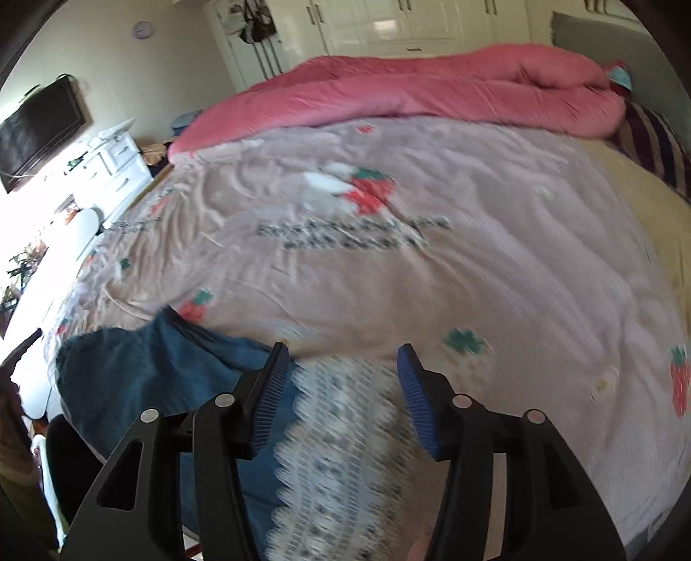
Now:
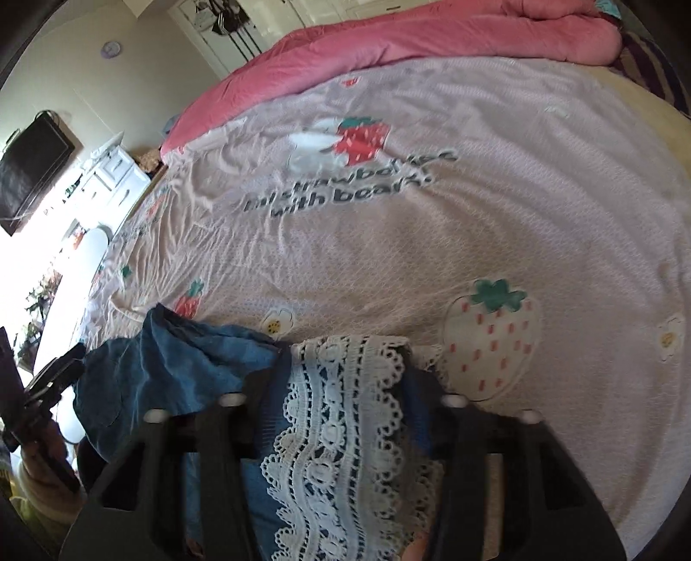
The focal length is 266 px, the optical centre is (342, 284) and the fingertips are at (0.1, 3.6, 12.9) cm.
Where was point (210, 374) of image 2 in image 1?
[223, 377]
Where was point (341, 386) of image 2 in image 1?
[354, 394]
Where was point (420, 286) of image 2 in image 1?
[406, 328]
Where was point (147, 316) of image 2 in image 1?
[156, 315]
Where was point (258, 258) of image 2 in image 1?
[268, 283]
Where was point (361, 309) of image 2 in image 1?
[359, 340]
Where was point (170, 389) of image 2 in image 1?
[175, 386]
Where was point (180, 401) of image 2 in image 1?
[186, 399]
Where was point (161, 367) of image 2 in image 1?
[168, 365]
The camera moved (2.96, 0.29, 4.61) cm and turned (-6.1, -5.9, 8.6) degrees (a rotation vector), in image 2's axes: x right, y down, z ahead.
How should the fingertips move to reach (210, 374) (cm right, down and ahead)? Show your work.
In image 1: (223, 377)
Lens distortion: significant, but it mostly cancels in the depth
Without the rotation = (223, 377) rotated by (6.1, 5.9, -8.6) degrees = (270, 357)
Parallax in x = 270 - 210 = 60 px
Pixels from centre = 270 - 342 = -72 px
Depth = (focal length * move right - pixels from centre * move ahead) / parallax = (266 * 2.96 - (-72) * 4.61) / 60 = (787.36 - (-331.92)) / 60 = 1119.28 / 60 = 18.7 cm
Right of the camera ~ -10.7 cm
Down from the camera ~ 7.3 cm
From the fingertips = (right, down, depth) - fingertips = (-10.7, 7.3, 18.7) - (0.1, 3.6, 12.9) = (-10.8, 3.7, 5.8) cm
Between the fingers? no
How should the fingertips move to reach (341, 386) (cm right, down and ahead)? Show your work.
In image 1: (354, 394)
Lens distortion: small
Without the rotation = (354, 394) rotated by (6.1, 5.9, -8.6) degrees = (395, 358)
Parallax in x = 395 - 341 = 54 px
Pixels from centre = 395 - 342 = 53 px
Depth = (focal length * move right - pixels from centre * move ahead) / parallax = (266 * 2.96 - 53 * 4.61) / 54 = (787.36 - 244.33) / 54 = 543.03 / 54 = 10.1 cm
Right of the camera ~ -0.1 cm
Down from the camera ~ 4.1 cm
From the fingertips = (right, down, depth) - fingertips = (-0.1, 4.1, 10.1) - (0.1, 3.6, 12.9) = (-0.2, 0.5, -2.8) cm
Between the fingers? maybe
